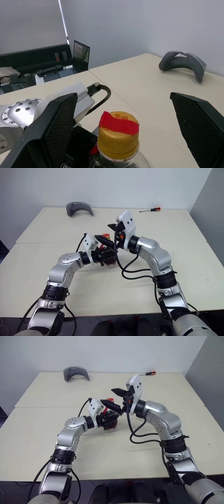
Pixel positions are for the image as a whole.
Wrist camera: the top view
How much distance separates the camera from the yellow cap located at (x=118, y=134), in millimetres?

About 86 mm.

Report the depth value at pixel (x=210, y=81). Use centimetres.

It's roughly 49.8 cm from the lens.

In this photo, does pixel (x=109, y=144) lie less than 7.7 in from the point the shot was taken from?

yes

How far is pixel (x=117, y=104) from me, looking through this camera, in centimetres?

Pixel (x=117, y=104) sits about 42.7 cm away.

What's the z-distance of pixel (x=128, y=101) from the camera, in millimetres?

That's 435 mm.

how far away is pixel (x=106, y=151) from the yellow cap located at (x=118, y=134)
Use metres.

Close to 0.015 m.

